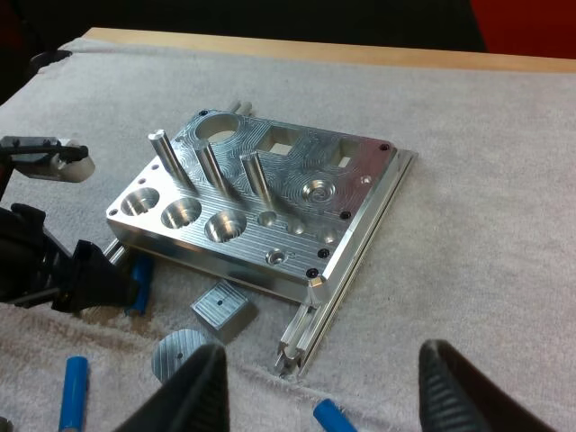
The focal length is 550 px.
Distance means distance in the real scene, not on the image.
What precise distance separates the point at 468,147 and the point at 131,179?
0.40 meters

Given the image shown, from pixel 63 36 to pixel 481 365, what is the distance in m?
1.13

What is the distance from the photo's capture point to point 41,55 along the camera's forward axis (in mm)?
912

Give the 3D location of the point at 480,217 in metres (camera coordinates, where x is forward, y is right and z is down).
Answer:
(0.534, 0.180, -0.007)

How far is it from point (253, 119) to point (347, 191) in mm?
163

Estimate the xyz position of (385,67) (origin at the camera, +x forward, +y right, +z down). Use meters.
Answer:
(0.735, 0.121, -0.210)

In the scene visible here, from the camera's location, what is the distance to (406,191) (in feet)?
1.89

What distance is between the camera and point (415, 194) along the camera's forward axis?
56.9cm

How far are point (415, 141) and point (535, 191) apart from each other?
14.2cm

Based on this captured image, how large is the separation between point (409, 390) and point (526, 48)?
2.638 feet

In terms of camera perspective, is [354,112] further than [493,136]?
Yes

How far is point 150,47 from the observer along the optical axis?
890 millimetres

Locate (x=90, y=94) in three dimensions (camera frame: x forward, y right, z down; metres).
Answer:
(0.823, -0.305, -0.195)

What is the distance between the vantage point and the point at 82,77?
2.828ft

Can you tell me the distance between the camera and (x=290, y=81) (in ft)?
2.47

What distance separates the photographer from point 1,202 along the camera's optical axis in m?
0.68

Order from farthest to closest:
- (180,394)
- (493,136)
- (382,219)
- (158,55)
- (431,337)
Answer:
(158,55), (493,136), (382,219), (431,337), (180,394)

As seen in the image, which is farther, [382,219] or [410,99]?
[410,99]

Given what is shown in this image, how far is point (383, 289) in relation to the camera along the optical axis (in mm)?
499

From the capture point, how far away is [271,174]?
54.4 cm

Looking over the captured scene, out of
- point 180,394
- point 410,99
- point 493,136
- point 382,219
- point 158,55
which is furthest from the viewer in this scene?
point 158,55

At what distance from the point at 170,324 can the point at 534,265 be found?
334mm

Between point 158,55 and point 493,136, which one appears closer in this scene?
point 493,136
